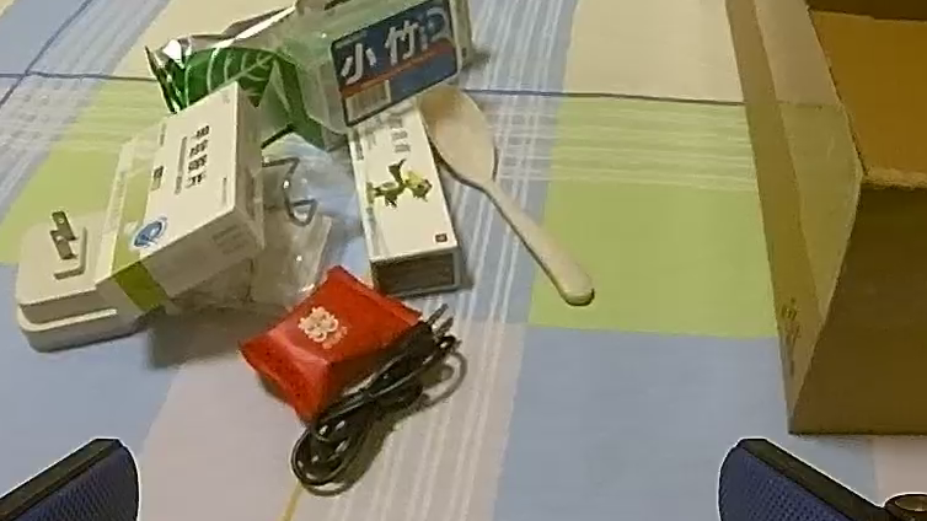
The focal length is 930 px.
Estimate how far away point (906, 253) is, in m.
0.260
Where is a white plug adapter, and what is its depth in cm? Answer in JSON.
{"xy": [74, 293], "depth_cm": 38.5}
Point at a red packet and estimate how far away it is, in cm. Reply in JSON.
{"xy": [328, 338], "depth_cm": 36.7}
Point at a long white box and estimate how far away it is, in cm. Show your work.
Position in the image: (412, 207)
Edges: (360, 212), (447, 195)
Span in the image = sqrt((447 - 360)^2 + (212 - 195)^2) = 89 px
Actual span: about 3.9 cm
Depth = focal length * actual span / span in the image = 930 * 3.9 / 89 = 40.8 cm
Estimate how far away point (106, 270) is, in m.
0.360
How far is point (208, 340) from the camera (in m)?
0.395
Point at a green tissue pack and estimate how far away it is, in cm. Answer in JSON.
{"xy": [394, 59], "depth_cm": 44.7}
